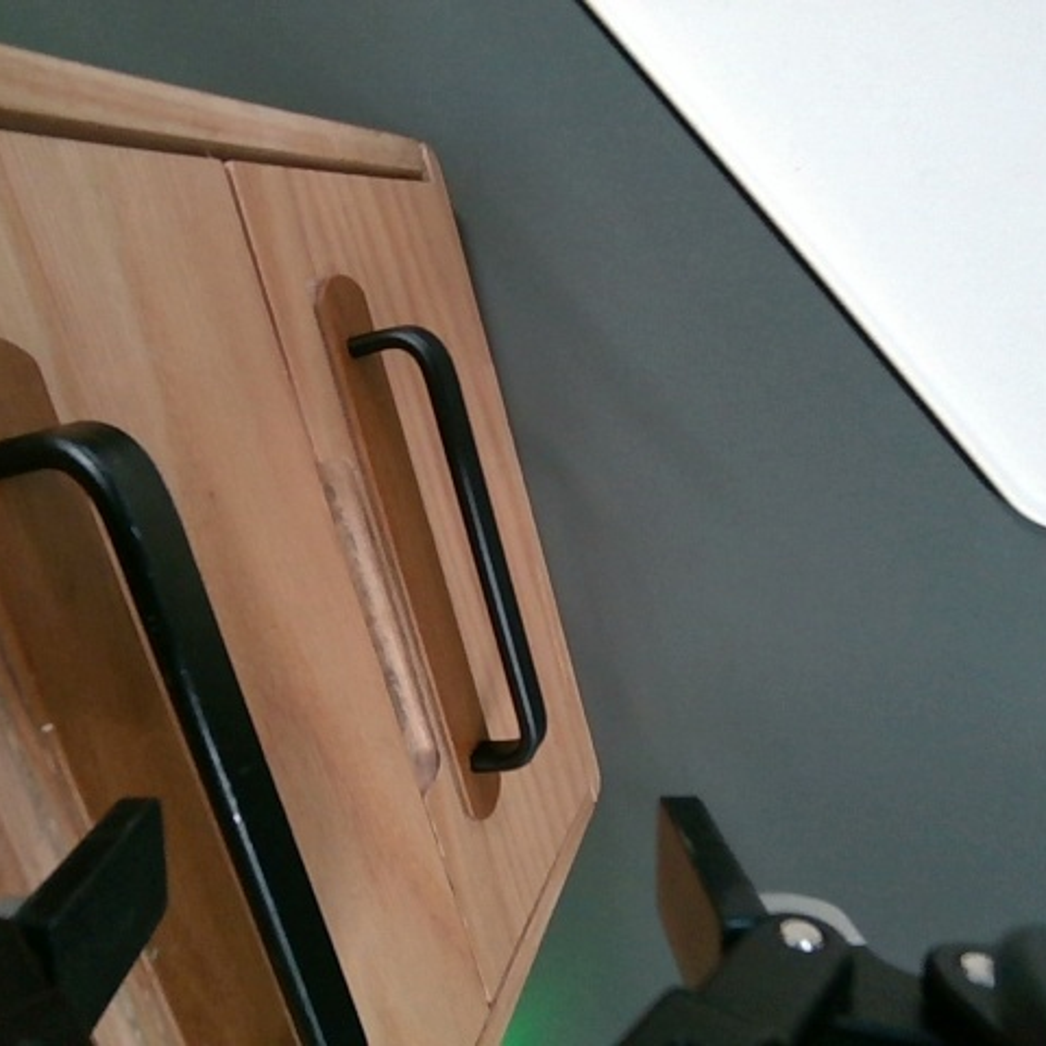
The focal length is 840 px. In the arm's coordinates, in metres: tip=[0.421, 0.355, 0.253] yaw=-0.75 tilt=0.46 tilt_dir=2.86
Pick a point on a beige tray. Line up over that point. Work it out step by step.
Beige tray: at (925, 219)
Spot straight below the gripper: (669, 461)
Error right in the image ≈ 0.092 m
Error up in the image ≈ 0.105 m
Image right, in the arm's axes = (cos(yaw), sin(yaw)) = (cos(-0.75), sin(-0.75)) = (0.732, -0.682)
Image up, in the arm's axes = (-sin(yaw), cos(yaw)) = (0.682, 0.732)
Move = error right × image right + error up × image up = 0.092 × (0.732, -0.682) + 0.105 × (0.682, 0.732) = (0.139, 0.014) m
Target = tip + move = (0.421, 0.355) + (0.139, 0.014) = (0.560, 0.369) m
Length of the move = √(0.139² + 0.014²) = 0.140 m
Lined up to begin with (within 0.02 m)? 0.140 ≥ 0.02, so no
